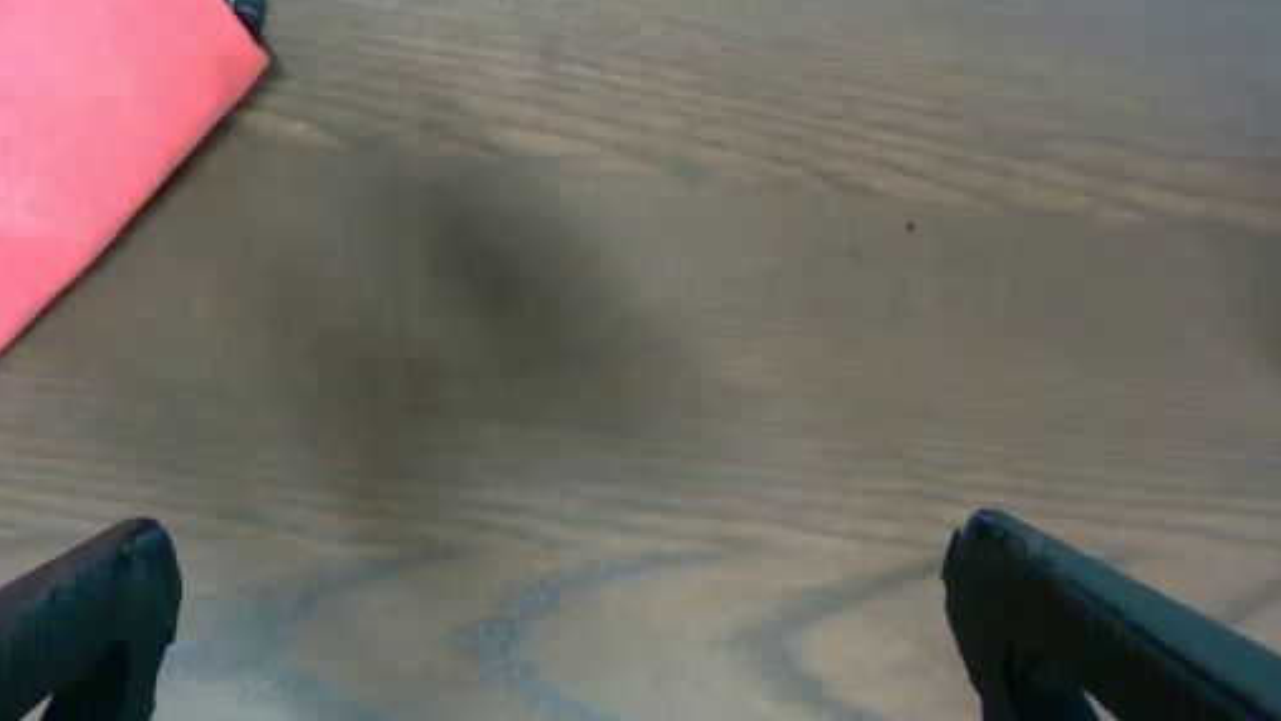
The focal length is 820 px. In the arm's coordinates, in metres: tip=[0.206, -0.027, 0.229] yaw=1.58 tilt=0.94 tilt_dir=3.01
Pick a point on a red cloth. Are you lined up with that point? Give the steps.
Red cloth: pixel (8, 56)
Where the gripper would land if it went straight down: (441, 641)
Gap right in the image ≈ -0.185 m
Gap up in the image ≈ 0.201 m
Image right, in the arm's axes = (cos(yaw), sin(yaw)) = (cos(1.58), sin(1.58)) = (-0.009, 1.000)
Image up, in the arm's axes = (-sin(yaw), cos(yaw)) = (-1.000, -0.009)
Move = gap right × image right + gap up × image up = -0.185 × (-0.009, 1.000) + 0.201 × (-1.000, -0.009) = (-0.199, -0.187) m
Goal = tip + move = (0.206, -0.027) + (-0.199, -0.187) = (0.007, -0.214) m
Length of the move = √((-0.199)² + (-0.187)²) = 0.273 m
Lined up (within 0.02 m)? 0.273 ≥ 0.02, so no
